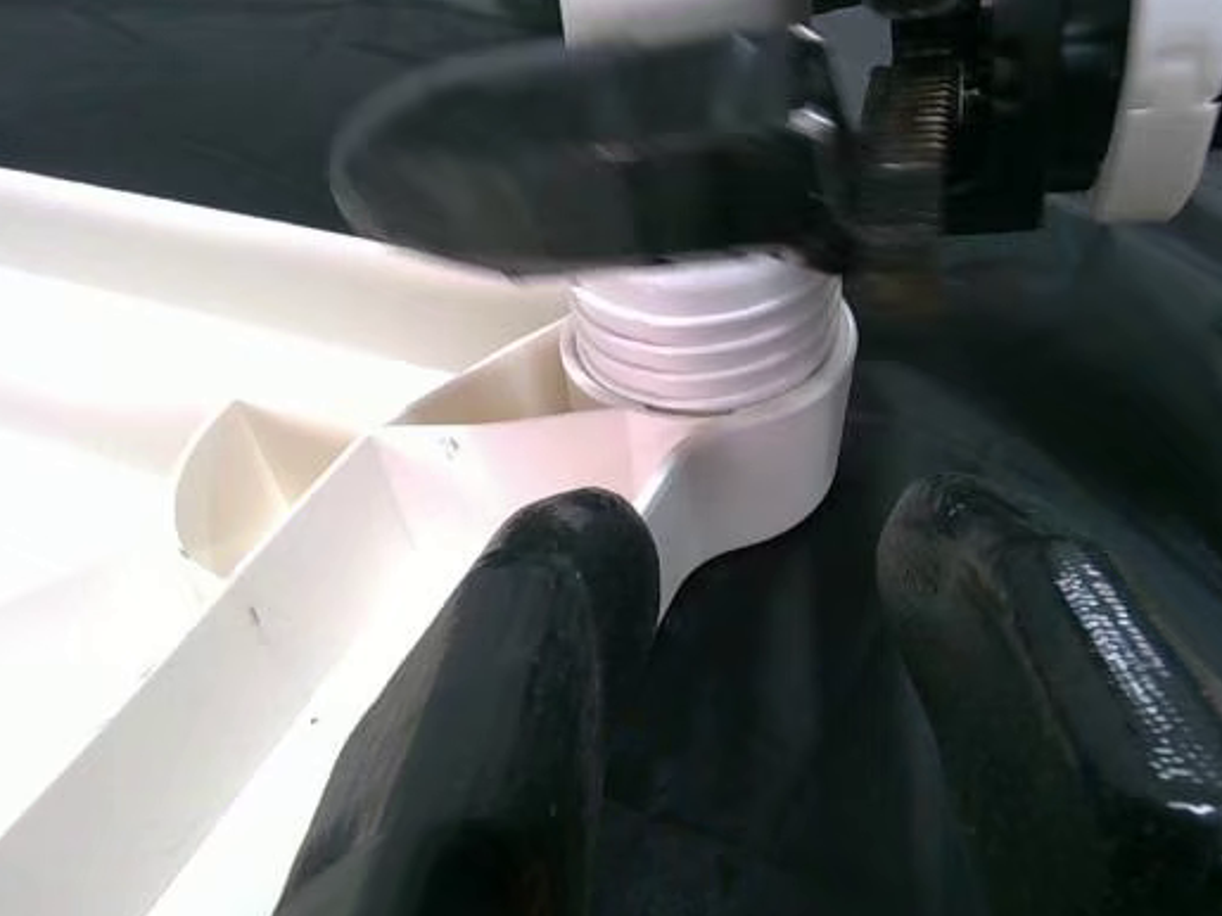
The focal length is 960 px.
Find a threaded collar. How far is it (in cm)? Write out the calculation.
Pixel: (708, 342)
Opposite edges: (563, 354), (841, 320)
Span in the image = sqrt((841 - 563)^2 + (354 - 320)^2) = 280 px
Real span ≈ 4.9 cm
Depth = focal length * real span / span in the image = 960 * 4.9 / 280 = 16.8 cm
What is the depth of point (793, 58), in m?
0.103
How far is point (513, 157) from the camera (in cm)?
10.3
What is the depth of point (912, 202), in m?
0.112
